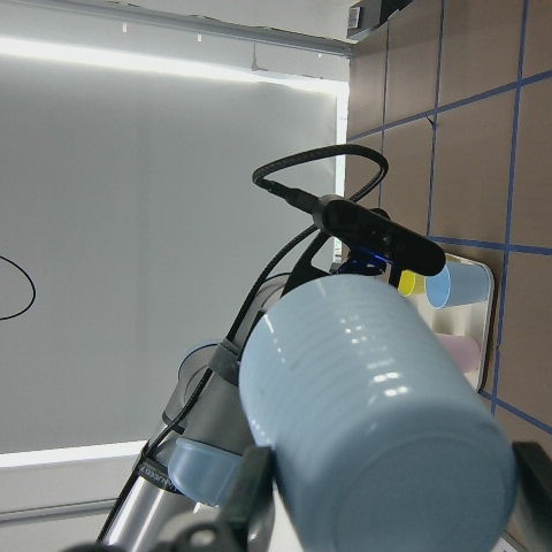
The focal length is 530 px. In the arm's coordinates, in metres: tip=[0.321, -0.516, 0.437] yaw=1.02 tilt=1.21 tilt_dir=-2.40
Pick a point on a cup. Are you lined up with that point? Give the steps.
Cup: pixel (395, 460)
Where the gripper would land if lowered vertically: right of the image
Error right in the image ≈ 0.033 m, after correcting for the viewing angle (in raw pixels, the point is left of the landing spot)
Error up in the image ≈ 0.009 m
Image right, in the arm's axes = (cos(yaw), sin(yaw)) = (cos(1.02), sin(1.02)) = (0.523, 0.852)
Image up, in the arm's axes = (-sin(yaw), cos(yaw)) = (-0.852, 0.523)
Move = error right * image right + error up * image up = 0.033 * (0.523, 0.852) + 0.009 * (-0.852, 0.523) = (0.010, 0.033) m
Goal = tip + move = (0.321, -0.516) + (0.010, 0.033) = (0.331, -0.483) m
Length of the move = sqrt(0.010^2 + 0.033^2) = 0.034 m
Lined up (within 0.02 m)? 0.034 >= 0.02, so no
